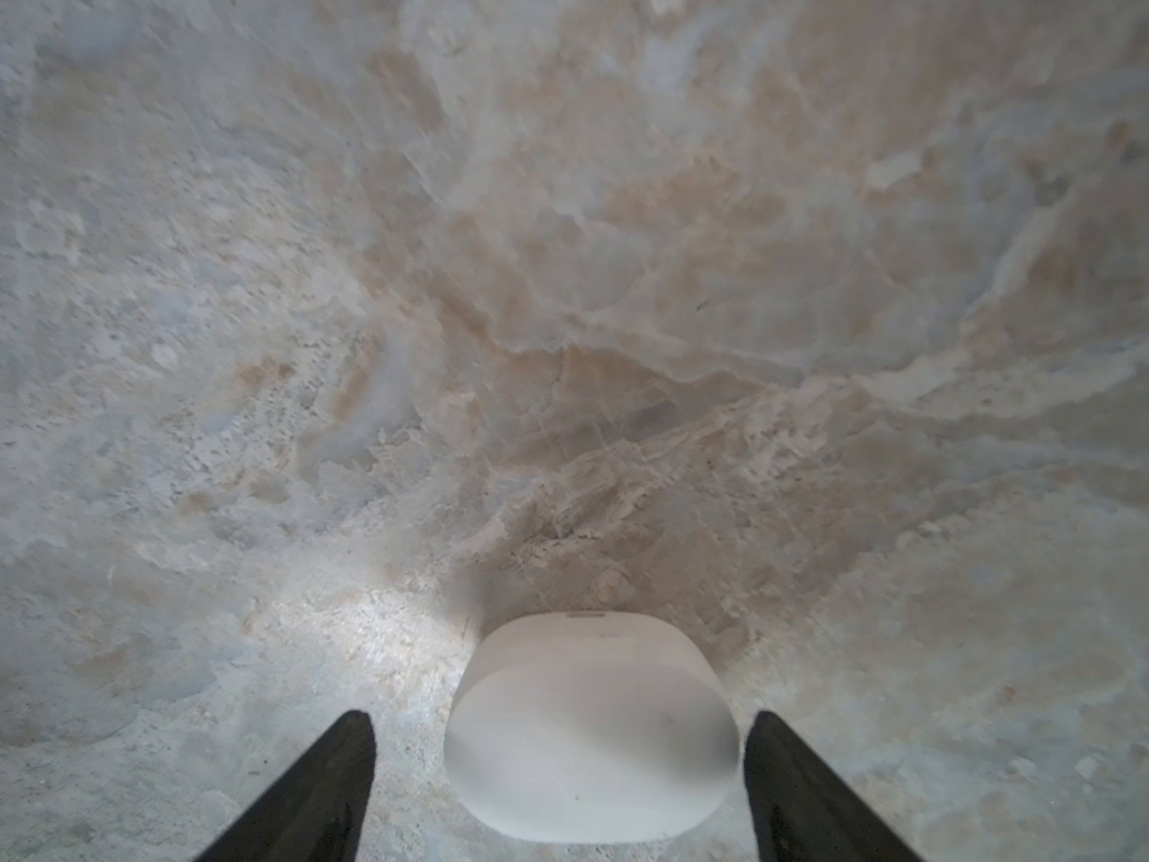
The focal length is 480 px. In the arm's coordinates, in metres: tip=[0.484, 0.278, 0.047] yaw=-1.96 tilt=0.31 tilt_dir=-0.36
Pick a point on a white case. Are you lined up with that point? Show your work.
White case: at (590, 735)
Spot straight below the gripper: (554, 733)
Offset right in the picture ≈ 0.007 m
Offset up in the picture ≈ 0.002 m
Picture right, in the arm's axes = (cos(yaw), sin(yaw)) = (cos(-1.96), sin(-1.96)) = (-0.379, -0.925)
Picture up, in the arm's axes = (-sin(yaw), cos(yaw)) = (0.925, -0.379)
Move = offset right * picture right + offset up * picture up = 0.007 * (-0.379, -0.925) + 0.002 * (0.925, -0.379) = (-0.001, -0.007) m
Goal = tip + move = (0.484, 0.278) + (-0.001, -0.007) = (0.483, 0.271) m
Length of the move = sqrt((-0.001)^2 + (-0.007)^2) = 0.007 m
Lined up (within 0.02 m)? 0.007 < 0.02, so yes
